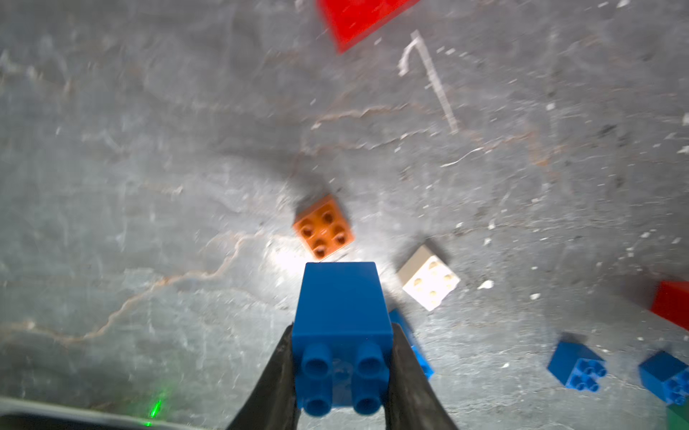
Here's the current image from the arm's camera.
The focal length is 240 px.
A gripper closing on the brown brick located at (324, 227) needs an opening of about 3.1 cm.
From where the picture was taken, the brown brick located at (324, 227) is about 15.8 cm away.
